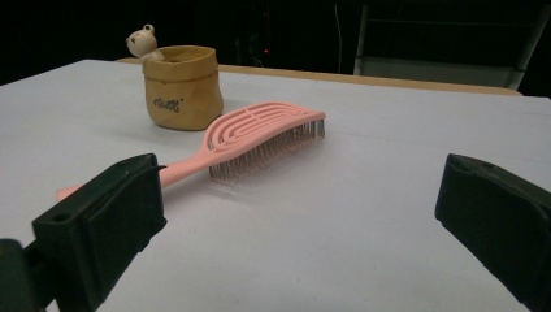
| the tan pouch-shaped holder at 182,86 span across | 7.6 cm |
| camera range to the tan pouch-shaped holder at 182,86 | 28.0 cm |
| depth of the pink hairbrush at 250,139 | 22.0 cm |
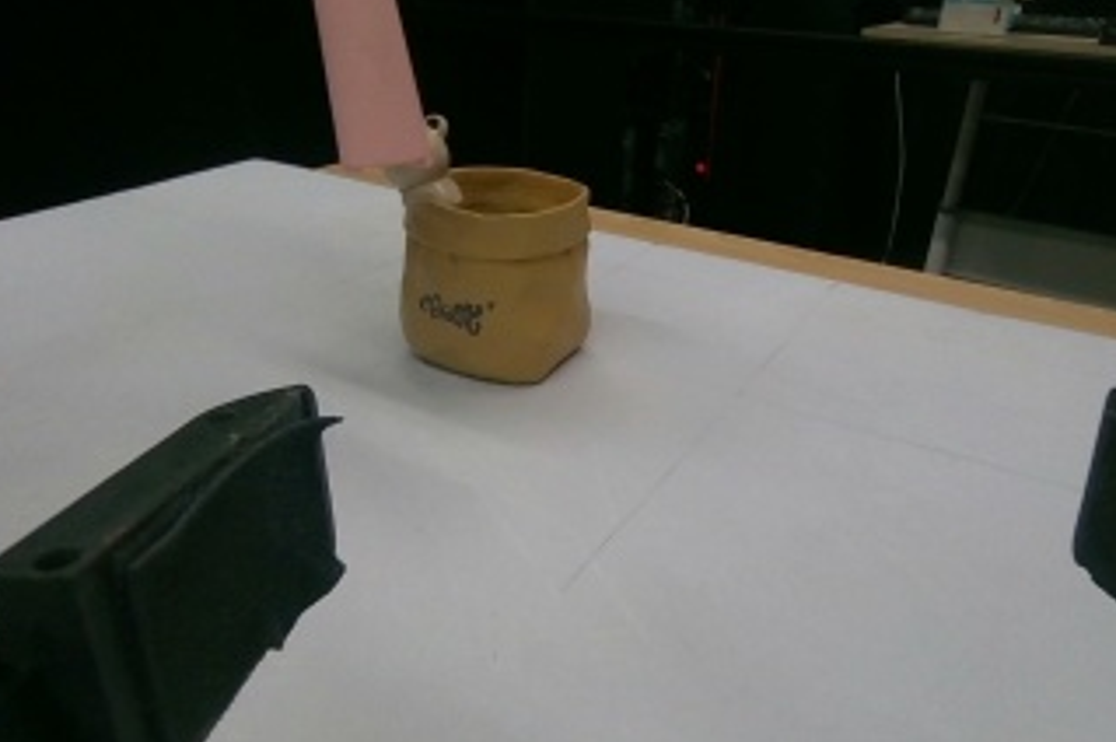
| the pot at 495,274 span across | 7.7 cm |
| camera range to the pot at 495,274 | 30.2 cm |
| depth of the pink handle at 369,68 | 24.4 cm |
